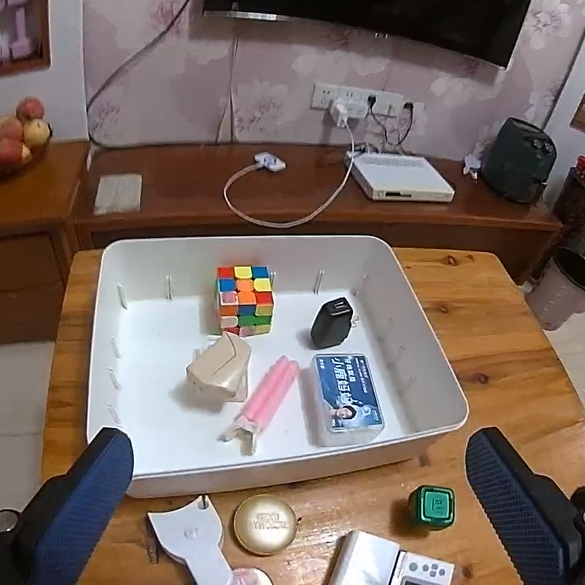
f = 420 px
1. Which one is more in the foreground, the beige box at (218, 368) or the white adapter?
the white adapter
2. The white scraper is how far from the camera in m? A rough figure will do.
0.28 m
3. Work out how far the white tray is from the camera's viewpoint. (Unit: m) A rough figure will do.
0.37 m
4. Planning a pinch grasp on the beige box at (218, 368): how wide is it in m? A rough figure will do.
0.05 m
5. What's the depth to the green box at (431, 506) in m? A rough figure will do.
0.31 m
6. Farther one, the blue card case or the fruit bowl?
the fruit bowl
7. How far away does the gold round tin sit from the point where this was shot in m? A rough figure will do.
0.31 m
